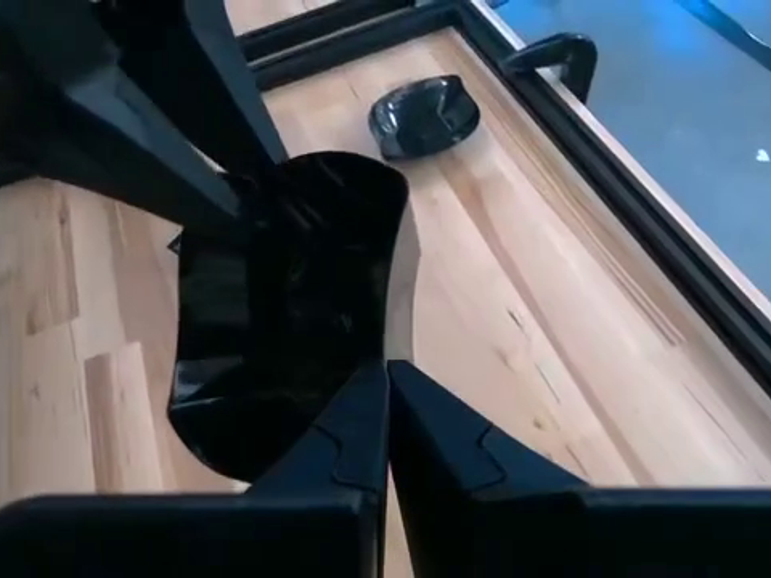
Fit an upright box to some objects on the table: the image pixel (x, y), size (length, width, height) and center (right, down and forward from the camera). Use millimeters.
1. small black bowl: [423, 118]; [87, 64, 29]; [31, -137, 443] mm

